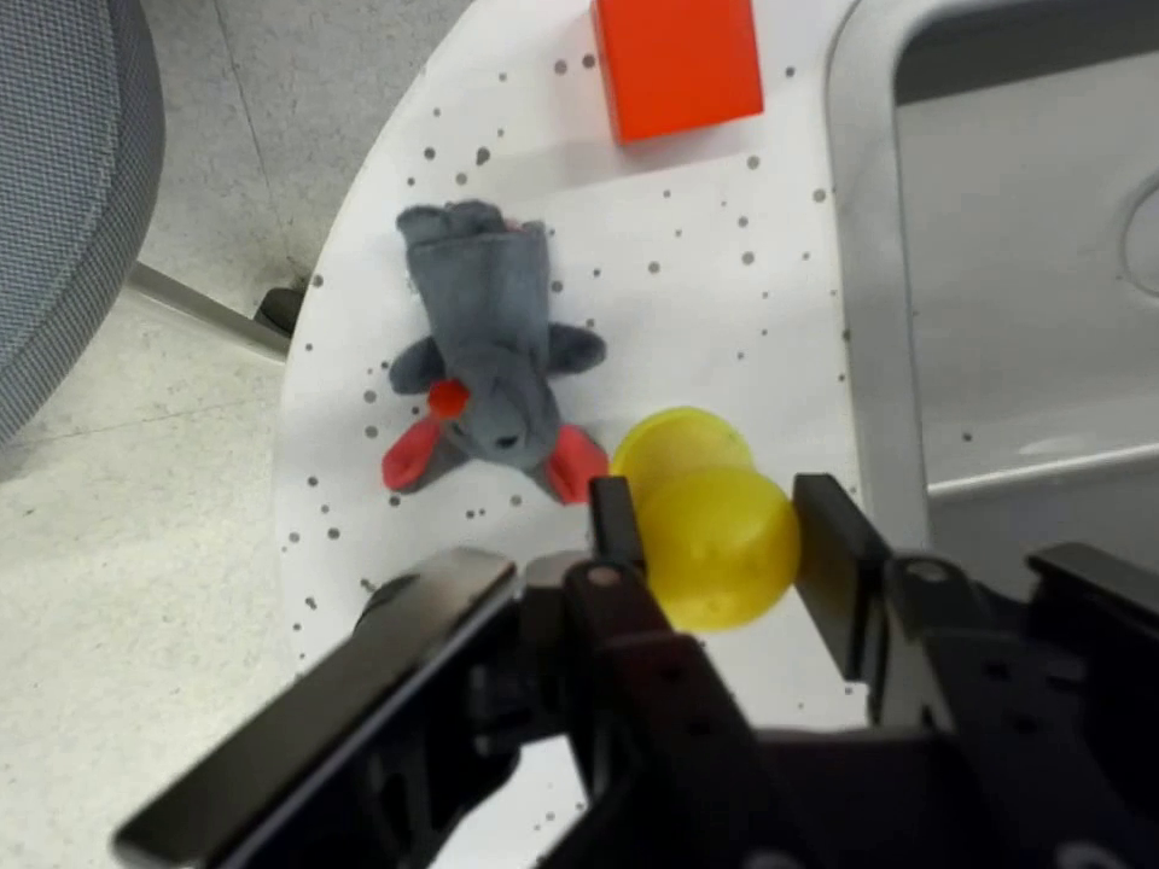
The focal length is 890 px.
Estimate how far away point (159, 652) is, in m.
0.887
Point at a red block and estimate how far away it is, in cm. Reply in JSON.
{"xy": [679, 44], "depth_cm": 16.9}
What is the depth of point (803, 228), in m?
0.208
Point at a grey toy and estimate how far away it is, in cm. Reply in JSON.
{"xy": [491, 354], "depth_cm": 18.2}
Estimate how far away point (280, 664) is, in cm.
88.7
